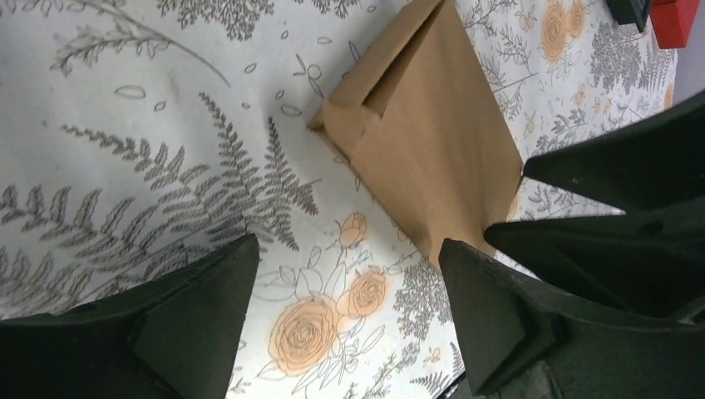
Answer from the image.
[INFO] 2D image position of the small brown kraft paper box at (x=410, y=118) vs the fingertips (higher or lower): higher
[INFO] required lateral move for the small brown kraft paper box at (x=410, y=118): right
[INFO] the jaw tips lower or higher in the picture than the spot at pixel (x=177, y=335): higher
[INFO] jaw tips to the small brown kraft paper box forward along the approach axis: 4 cm
